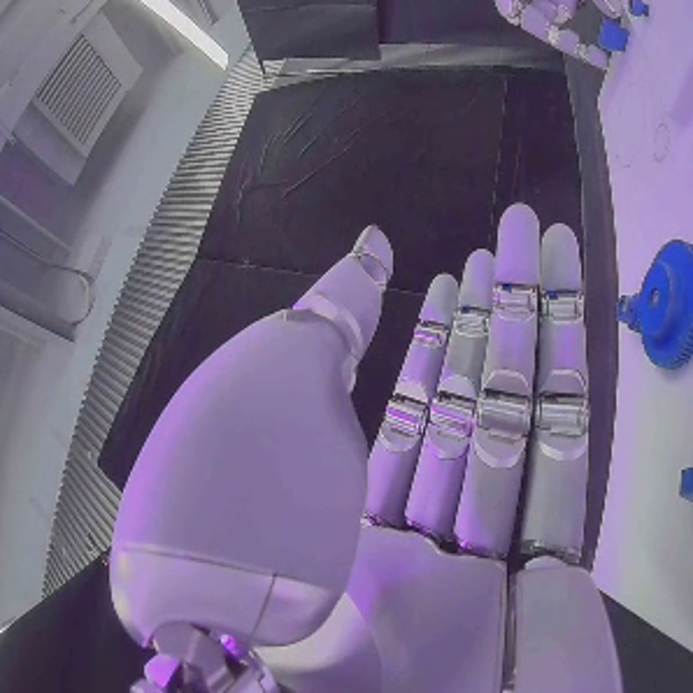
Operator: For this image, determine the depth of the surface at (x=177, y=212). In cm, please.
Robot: 137.4 centimetres
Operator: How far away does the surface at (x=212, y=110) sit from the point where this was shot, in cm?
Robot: 155.6 centimetres
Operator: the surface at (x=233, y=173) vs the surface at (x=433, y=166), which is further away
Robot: the surface at (x=233, y=173)
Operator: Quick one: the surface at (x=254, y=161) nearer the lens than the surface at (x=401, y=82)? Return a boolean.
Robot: false
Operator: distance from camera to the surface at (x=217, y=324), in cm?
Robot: 100.1 centimetres
